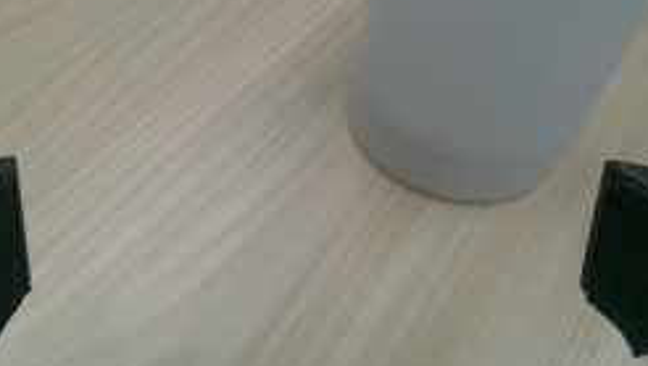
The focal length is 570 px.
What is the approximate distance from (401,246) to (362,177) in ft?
0.105

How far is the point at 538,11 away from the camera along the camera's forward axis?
15.6 cm

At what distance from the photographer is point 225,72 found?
251 mm

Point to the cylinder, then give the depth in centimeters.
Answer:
(541, 3), 15.4 centimeters

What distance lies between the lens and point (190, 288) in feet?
0.603

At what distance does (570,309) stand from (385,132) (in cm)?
8.2

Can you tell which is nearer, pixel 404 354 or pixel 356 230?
pixel 404 354

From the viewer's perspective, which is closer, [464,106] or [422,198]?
[464,106]

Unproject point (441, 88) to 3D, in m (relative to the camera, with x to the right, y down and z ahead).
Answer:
(0.036, -0.030, 0.183)

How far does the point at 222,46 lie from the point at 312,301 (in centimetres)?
13.4

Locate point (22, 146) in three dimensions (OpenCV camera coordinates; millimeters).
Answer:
(-119, -14, 213)

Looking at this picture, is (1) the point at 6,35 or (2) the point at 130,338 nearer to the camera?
(2) the point at 130,338

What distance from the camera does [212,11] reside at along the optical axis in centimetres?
27.8

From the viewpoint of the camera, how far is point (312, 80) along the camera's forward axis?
0.252m

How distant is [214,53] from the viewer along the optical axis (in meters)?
0.258

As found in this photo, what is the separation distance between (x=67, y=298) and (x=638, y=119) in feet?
0.769

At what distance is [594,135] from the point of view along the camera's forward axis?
24.5 cm

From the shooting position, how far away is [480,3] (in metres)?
0.158
